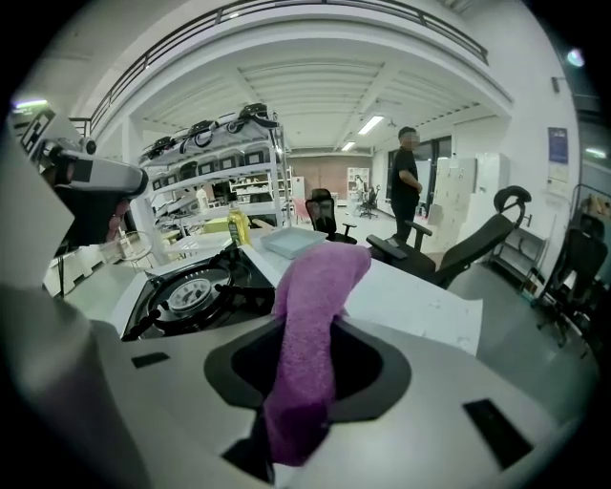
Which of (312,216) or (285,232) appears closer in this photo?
(285,232)

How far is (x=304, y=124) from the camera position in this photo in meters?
3.103

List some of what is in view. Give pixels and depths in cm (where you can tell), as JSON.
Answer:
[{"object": "purple cloth", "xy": [311, 314]}, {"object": "stove", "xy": [195, 290], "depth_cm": 17.9}]

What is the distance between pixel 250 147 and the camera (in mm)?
1241

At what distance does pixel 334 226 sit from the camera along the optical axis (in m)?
2.201

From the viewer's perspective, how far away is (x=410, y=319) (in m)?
0.191

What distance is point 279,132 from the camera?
131.4 cm

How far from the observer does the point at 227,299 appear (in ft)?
0.527

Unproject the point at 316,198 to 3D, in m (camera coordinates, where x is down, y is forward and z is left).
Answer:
(-0.678, 1.984, -0.092)

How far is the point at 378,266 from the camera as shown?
338 millimetres

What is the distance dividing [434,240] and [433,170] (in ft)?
6.388

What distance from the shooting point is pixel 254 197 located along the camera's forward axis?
1.906m

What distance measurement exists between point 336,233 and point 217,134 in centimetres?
196.7

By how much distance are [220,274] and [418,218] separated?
175.15 inches

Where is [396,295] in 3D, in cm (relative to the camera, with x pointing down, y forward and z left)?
(9.5, 24.5, -16.6)

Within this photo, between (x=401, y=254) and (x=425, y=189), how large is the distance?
3.971 metres

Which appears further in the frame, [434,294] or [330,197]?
[330,197]

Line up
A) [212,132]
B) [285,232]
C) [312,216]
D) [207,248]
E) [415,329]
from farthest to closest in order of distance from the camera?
1. [312,216]
2. [207,248]
3. [212,132]
4. [285,232]
5. [415,329]
